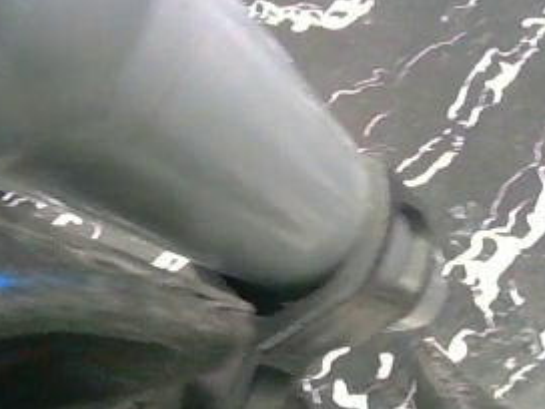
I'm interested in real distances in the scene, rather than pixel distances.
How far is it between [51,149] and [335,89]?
13.31 inches

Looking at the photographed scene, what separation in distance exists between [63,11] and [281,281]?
0.066m

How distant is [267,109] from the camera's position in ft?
0.292

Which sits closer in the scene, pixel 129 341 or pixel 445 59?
pixel 129 341

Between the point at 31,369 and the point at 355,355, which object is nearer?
the point at 31,369

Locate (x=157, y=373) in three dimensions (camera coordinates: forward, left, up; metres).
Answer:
(0.081, 0.012, -0.018)

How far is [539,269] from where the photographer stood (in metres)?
0.331

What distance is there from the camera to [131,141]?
0.235 ft

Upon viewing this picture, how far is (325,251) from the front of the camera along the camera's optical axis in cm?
11.3

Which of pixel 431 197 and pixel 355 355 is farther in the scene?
pixel 431 197

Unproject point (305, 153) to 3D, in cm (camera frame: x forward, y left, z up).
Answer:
(10.0, -0.4, 0.6)

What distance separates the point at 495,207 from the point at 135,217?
0.939 feet

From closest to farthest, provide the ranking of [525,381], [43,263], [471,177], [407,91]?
[43,263]
[525,381]
[471,177]
[407,91]

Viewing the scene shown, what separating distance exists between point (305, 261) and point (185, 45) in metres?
0.047

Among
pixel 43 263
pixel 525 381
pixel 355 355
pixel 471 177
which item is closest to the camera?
pixel 43 263

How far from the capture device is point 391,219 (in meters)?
0.124

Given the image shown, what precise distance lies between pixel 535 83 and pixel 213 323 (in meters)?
0.322

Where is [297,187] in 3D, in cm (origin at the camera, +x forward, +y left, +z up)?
(9.9, -0.3, 0.2)

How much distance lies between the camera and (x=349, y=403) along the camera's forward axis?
0.324 meters

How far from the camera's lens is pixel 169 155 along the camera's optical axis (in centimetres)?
7.7

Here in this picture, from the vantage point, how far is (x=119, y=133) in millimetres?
70

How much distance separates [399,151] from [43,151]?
318mm

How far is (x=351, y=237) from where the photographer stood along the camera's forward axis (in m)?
0.117
